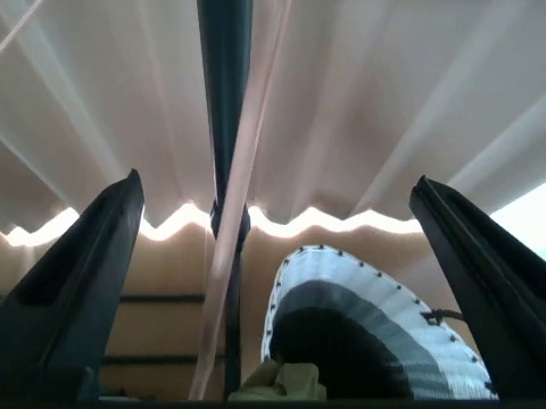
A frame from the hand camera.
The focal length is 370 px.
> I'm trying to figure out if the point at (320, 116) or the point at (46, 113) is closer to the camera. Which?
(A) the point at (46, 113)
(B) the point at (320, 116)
(A) the point at (46, 113)
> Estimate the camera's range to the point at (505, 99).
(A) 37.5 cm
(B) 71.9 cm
(B) 71.9 cm
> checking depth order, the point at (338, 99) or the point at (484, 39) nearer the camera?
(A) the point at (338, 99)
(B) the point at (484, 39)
(B) the point at (484, 39)
